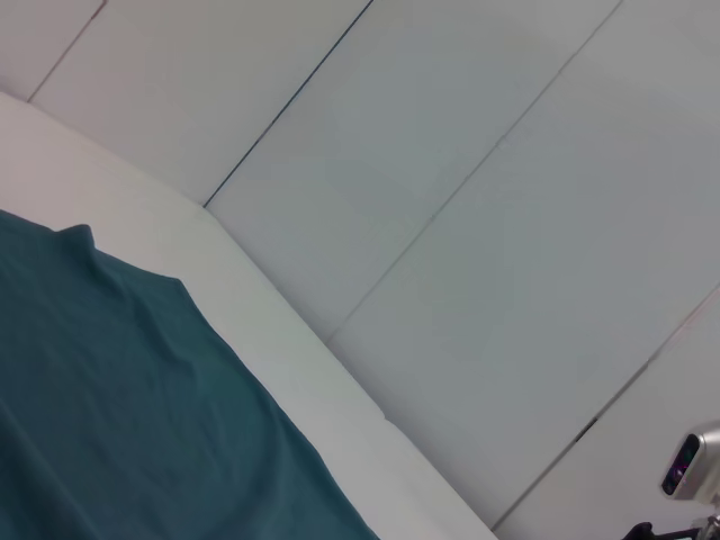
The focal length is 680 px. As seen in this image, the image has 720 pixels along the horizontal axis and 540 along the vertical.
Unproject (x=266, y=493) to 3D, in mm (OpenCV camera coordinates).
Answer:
(-63, 160, 504)

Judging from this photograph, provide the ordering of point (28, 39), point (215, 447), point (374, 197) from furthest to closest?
point (374, 197) > point (28, 39) > point (215, 447)

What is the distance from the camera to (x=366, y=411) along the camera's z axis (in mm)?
938

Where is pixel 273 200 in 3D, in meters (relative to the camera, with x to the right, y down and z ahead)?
(-0.143, -0.136, 1.252)

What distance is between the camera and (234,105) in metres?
1.22

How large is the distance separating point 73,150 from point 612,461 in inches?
32.91

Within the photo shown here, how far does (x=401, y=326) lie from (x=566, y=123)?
1.310 ft

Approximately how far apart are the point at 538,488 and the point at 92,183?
70.8cm

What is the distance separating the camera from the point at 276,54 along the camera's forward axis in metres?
1.21

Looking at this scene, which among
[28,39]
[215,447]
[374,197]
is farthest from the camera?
[374,197]

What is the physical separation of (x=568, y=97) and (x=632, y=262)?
0.28 m

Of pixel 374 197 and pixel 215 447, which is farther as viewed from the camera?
pixel 374 197

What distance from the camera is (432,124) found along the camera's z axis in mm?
1149

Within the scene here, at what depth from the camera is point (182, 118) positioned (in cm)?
117.0

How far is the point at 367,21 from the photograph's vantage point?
126.0 centimetres

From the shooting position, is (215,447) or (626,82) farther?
(626,82)

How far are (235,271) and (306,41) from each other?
1.514ft

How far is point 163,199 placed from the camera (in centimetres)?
111.3

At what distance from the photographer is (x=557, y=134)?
1.05m

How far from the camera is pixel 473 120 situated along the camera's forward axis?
1117 mm

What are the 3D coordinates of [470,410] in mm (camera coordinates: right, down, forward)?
(171, 195, 992)

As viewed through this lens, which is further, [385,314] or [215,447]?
[385,314]

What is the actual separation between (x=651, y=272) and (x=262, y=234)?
0.65m
